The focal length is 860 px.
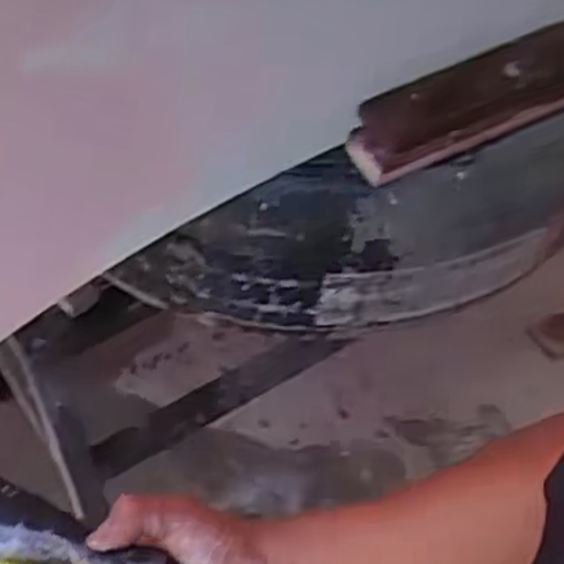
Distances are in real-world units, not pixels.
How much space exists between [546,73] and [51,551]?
0.615 metres

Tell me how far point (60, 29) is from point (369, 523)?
541mm

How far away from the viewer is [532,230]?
2.859 ft

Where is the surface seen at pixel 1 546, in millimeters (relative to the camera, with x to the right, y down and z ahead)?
(-147, 139, 433)

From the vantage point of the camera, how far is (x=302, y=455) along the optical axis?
5.236ft

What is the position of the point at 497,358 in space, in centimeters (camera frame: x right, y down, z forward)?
(40.8, 14.8, 166.5)

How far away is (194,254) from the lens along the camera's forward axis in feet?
2.703

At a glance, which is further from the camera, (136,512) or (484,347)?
(484,347)

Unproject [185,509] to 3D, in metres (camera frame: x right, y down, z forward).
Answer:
(-0.053, 0.125, 0.462)

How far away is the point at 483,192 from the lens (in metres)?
0.816

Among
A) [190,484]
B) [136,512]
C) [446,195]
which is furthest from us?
[190,484]

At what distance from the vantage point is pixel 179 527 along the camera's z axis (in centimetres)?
46.0

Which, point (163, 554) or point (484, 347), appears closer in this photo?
point (163, 554)

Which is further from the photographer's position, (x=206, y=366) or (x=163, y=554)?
(x=206, y=366)

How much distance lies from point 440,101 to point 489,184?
0.095 m

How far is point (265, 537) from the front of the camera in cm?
47.2

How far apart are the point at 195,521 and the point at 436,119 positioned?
1.464 ft

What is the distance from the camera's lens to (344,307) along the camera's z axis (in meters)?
0.866

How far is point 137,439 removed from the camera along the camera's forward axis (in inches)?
45.22

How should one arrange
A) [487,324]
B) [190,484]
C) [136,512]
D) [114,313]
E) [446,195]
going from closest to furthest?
[136,512], [446,195], [114,313], [190,484], [487,324]

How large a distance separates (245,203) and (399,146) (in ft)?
0.479

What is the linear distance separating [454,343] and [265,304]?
2.755ft

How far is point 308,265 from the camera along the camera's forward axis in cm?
81.7
